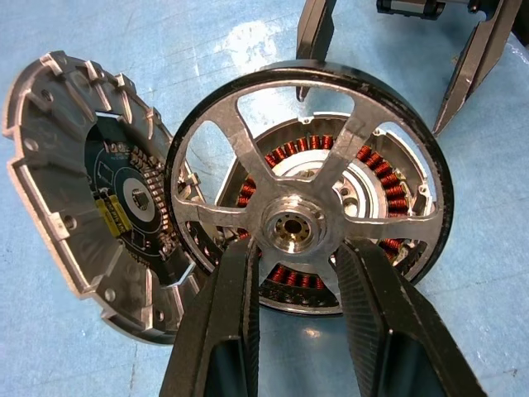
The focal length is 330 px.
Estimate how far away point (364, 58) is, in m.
0.206
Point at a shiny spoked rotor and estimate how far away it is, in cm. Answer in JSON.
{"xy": [324, 179], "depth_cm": 8.9}
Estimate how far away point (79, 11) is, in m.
0.296
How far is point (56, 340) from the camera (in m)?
0.180
